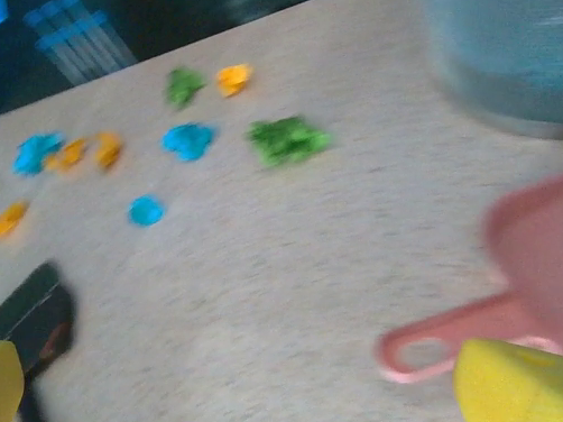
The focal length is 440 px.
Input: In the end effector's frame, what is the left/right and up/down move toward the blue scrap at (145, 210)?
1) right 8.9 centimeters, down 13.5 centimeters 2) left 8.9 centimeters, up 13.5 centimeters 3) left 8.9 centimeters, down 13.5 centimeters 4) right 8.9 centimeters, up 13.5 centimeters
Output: 3
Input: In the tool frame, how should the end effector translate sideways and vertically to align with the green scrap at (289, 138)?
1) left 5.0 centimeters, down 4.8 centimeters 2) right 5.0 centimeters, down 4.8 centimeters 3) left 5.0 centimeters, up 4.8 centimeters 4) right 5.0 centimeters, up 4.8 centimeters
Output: 2
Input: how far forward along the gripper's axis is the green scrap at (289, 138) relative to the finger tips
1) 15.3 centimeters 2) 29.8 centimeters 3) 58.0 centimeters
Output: 2
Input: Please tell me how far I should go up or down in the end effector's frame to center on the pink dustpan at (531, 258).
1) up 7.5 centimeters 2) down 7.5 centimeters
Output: 2
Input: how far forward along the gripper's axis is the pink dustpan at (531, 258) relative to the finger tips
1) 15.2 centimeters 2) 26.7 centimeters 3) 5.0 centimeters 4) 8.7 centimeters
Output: 1
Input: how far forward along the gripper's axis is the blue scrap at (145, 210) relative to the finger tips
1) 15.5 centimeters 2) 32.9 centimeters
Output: 2
